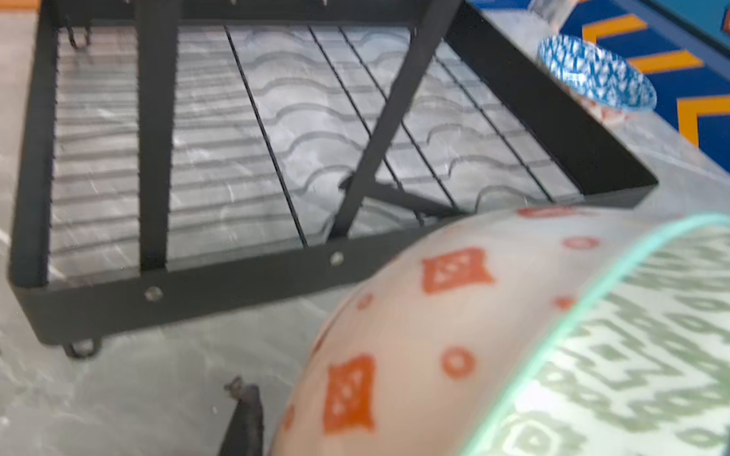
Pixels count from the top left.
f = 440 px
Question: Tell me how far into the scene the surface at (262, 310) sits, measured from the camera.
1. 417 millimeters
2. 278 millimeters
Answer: 2.

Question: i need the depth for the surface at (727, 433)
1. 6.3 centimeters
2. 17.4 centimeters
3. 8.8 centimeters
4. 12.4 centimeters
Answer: 4.

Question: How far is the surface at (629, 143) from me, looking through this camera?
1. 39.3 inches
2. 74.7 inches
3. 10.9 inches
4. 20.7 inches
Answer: 4.

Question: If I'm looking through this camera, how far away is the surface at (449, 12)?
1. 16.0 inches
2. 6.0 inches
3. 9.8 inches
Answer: 2.

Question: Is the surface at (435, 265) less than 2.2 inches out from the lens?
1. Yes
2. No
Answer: 2.

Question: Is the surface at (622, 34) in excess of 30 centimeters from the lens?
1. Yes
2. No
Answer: 1.

